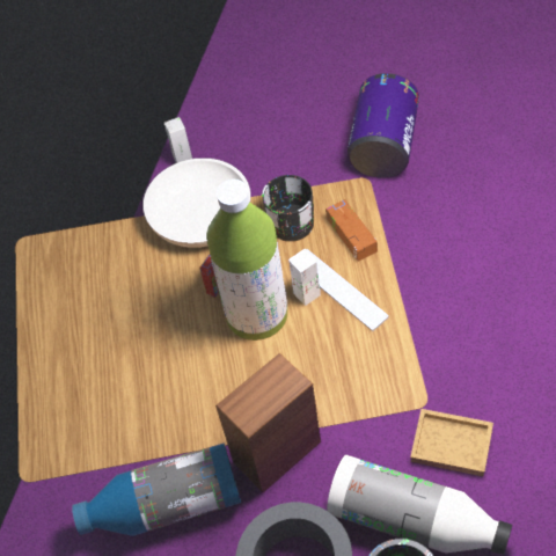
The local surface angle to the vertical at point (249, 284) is 0°.
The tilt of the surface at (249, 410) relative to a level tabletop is 0°.
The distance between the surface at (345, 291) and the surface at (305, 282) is 59 mm.
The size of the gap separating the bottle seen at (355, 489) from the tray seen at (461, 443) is 32 mm.
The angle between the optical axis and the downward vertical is 35°.
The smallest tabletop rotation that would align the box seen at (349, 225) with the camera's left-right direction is 62°.
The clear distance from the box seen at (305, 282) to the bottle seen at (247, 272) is 13 mm.
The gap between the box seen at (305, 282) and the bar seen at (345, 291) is 4 mm.
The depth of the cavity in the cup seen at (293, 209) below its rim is 52 mm.
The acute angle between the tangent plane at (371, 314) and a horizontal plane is 0°.
